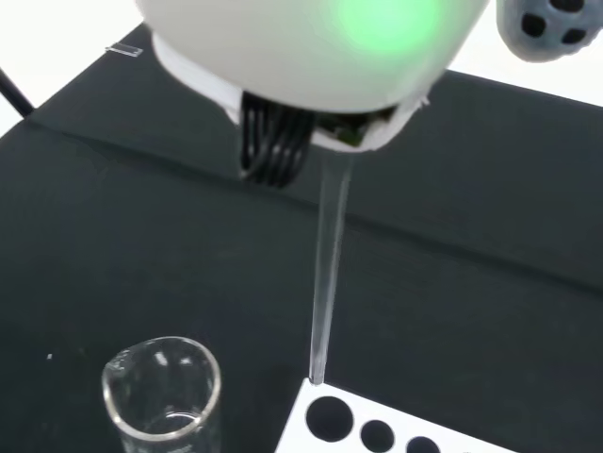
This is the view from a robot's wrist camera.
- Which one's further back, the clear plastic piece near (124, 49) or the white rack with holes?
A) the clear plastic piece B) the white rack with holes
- A)
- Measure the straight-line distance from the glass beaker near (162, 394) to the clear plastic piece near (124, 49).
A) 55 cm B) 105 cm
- A)
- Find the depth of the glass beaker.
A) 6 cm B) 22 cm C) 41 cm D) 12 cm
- C)
